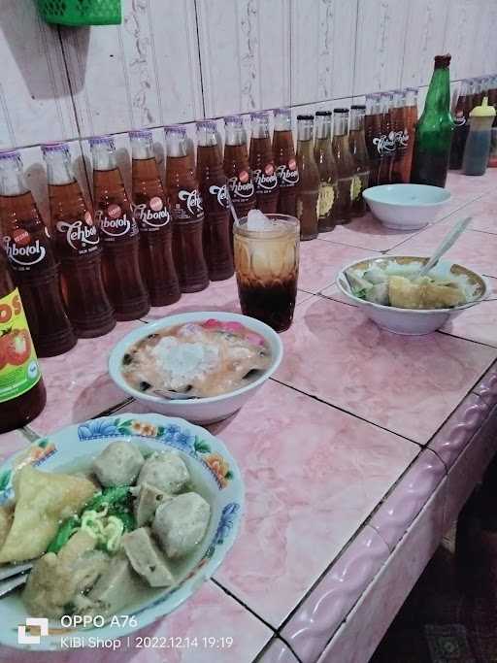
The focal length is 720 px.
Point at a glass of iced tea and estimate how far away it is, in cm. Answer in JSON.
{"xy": [267, 267], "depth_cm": 85.8}
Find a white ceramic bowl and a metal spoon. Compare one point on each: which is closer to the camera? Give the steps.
White ceramic bowl: pixel (196, 404), depth: about 67.4 cm
Metal spoon: pixel (445, 246), depth: about 88.3 cm
Comparison: 67.4 < 88.3
Closer: white ceramic bowl
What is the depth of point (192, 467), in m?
0.618
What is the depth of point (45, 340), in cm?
85.8
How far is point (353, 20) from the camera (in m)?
1.305
